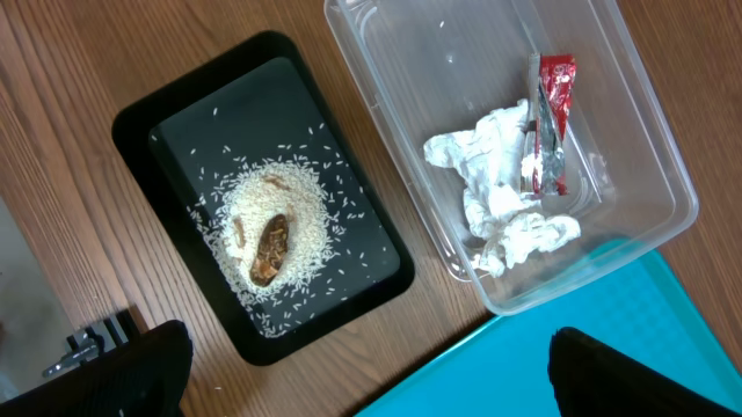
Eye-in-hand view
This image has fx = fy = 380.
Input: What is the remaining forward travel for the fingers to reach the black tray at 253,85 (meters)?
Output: 0.31 m
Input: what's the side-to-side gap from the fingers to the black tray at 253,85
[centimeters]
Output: 12 cm left
